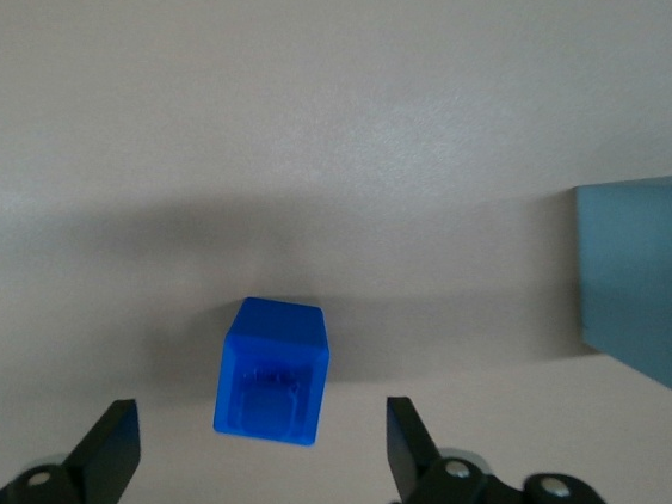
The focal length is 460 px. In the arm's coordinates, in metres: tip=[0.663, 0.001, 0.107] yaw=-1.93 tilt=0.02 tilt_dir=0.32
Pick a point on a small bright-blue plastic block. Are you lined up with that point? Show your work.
Small bright-blue plastic block: pixel (275, 360)
Where the gripper would land: (275, 352)
Offset right in the image ≈ -0.001 m
Offset up in the image ≈ -0.004 m
Image right, in the arm's axes = (cos(yaw), sin(yaw)) = (cos(-1.93), sin(-1.93)) = (-0.352, -0.936)
Image up, in the arm's axes = (-sin(yaw), cos(yaw)) = (0.936, -0.352)
Move = offset right × image right + offset up × image up = -0.001 × (-0.352, -0.936) + (-0.004) × (0.936, -0.352) = (-0.003, 0.002) m
New position = tip + move = (0.663, 0.001) + (-0.003, 0.002) = (0.660, 0.003) m
Distance to move = √((-0.003)² + 0.002²) = 0.004 m
Lined up (within 0.02 m)? 0.004 < 0.02, so yes
